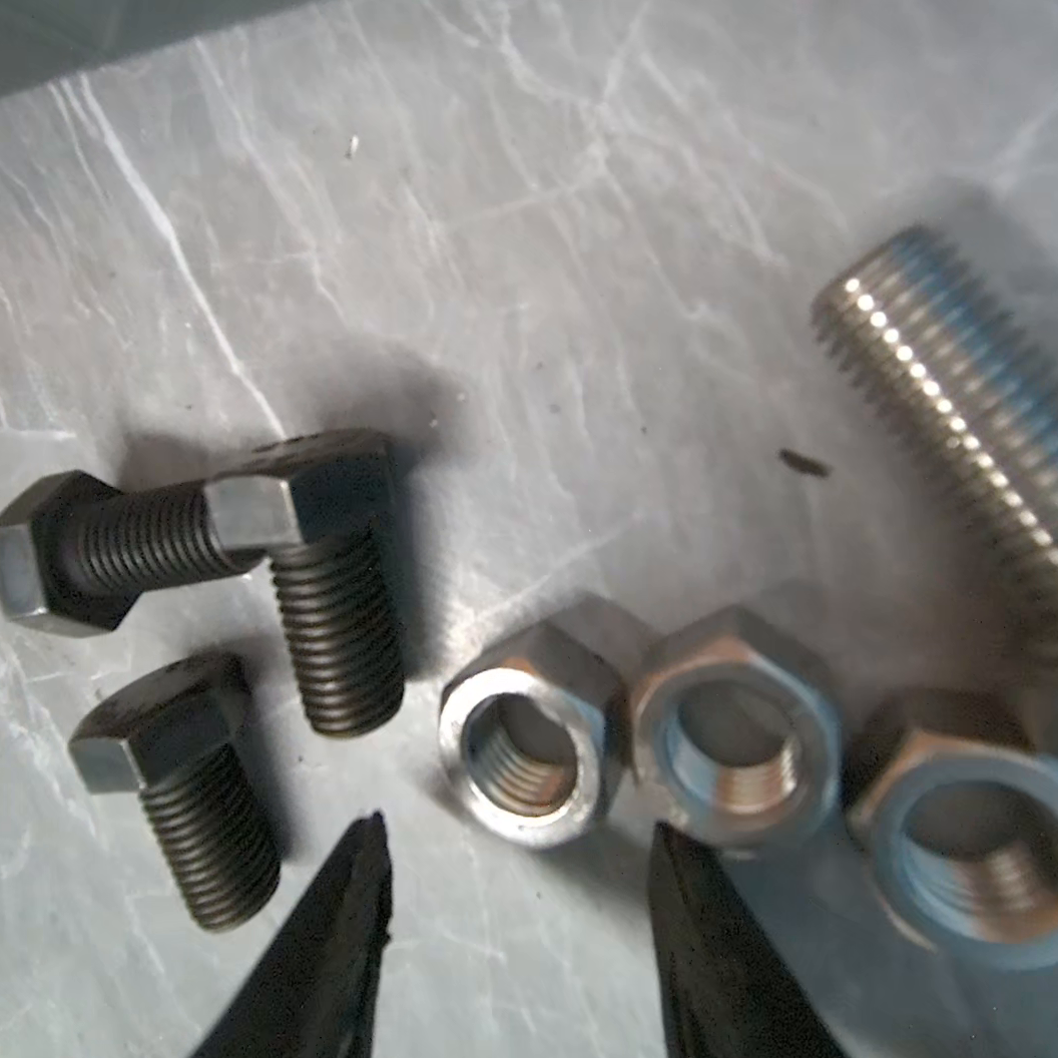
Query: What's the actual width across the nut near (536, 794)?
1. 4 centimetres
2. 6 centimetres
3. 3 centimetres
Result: 3
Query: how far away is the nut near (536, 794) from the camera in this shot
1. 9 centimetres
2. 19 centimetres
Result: 1
